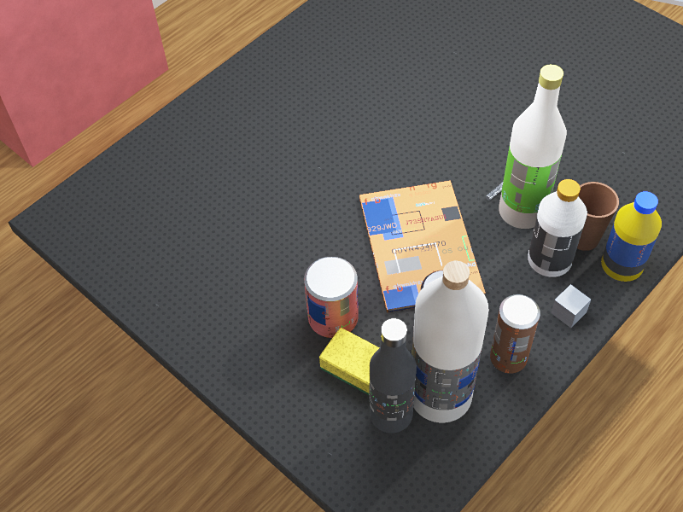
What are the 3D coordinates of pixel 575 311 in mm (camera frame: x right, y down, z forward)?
(335, 80, 1381)

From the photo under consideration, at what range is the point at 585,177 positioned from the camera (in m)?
1.565

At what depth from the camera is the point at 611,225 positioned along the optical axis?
151.0 centimetres

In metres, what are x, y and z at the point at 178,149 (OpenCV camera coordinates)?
(-0.275, -0.178, 1.622)

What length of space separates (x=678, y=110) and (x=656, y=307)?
2.198 feet

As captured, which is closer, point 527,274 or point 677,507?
point 527,274

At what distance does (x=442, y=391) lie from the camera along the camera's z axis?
1.250 metres

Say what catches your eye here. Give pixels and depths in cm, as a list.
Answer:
- book [415, 239]: 149.4 cm
- can [514, 333]: 127.3 cm

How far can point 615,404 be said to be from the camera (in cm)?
205.5

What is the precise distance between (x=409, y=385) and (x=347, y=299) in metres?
0.170

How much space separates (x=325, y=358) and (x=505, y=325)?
257 mm

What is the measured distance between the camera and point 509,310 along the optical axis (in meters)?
1.273

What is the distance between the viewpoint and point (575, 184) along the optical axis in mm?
1337

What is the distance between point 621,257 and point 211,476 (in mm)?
1000

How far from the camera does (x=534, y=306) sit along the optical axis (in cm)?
127.5

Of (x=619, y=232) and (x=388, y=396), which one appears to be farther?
(x=619, y=232)

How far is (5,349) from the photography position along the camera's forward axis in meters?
2.171

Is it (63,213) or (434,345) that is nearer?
(434,345)
